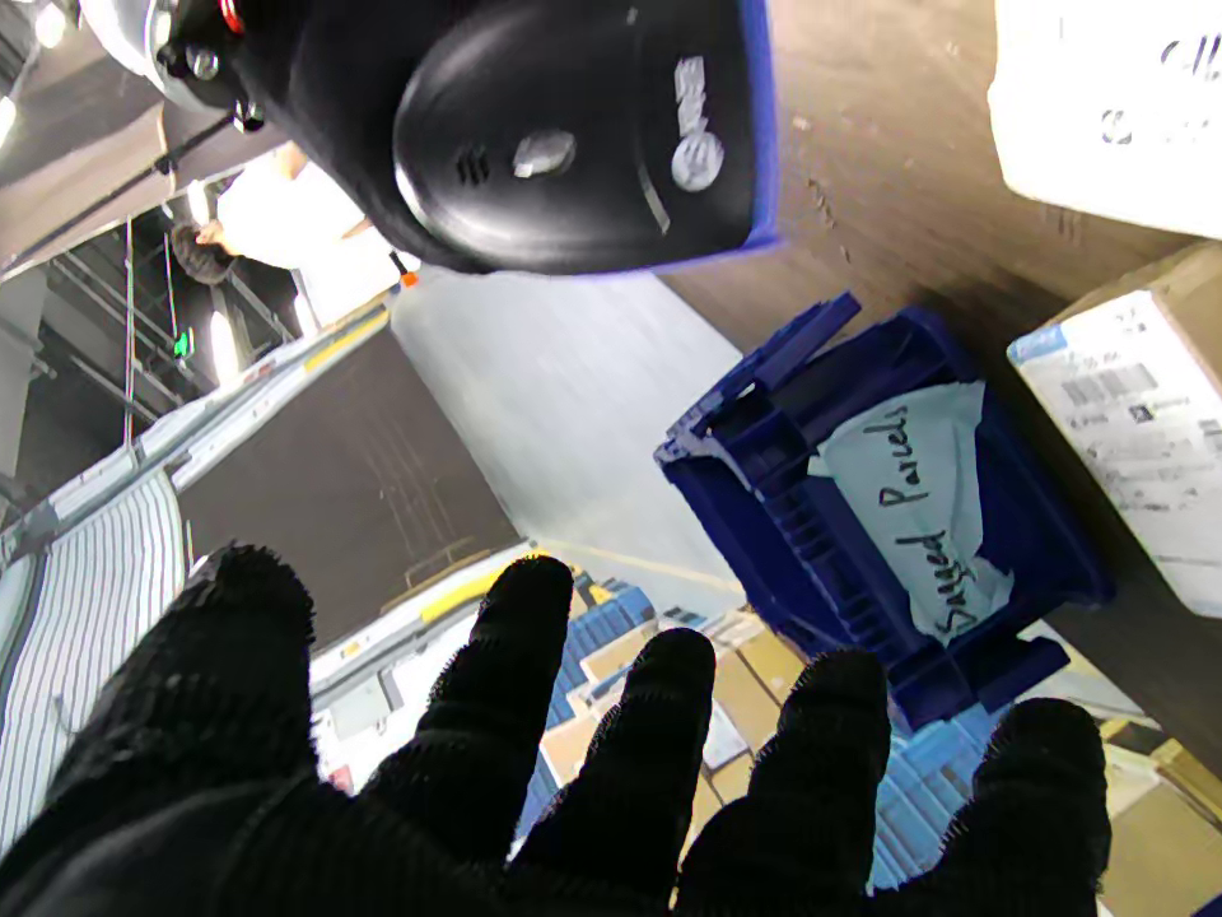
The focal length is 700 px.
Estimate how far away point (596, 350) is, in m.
0.89
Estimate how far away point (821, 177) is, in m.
0.41
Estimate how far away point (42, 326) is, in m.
3.38
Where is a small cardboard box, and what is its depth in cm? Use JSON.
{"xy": [1200, 373], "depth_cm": 20.8}
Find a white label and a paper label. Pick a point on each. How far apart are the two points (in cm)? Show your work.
White label: at (1110, 371), depth: about 23.8 cm
Paper label: at (895, 456), depth: about 36.4 cm
Difference across the image: about 3.4 cm
Depth difference = 36.4 - 23.8 = 12.6 cm
Total distance = sqrt(difference across the image^2 + depth difference^2) = sqrt(3.4^2 + 12.6^2) = 13.1 cm
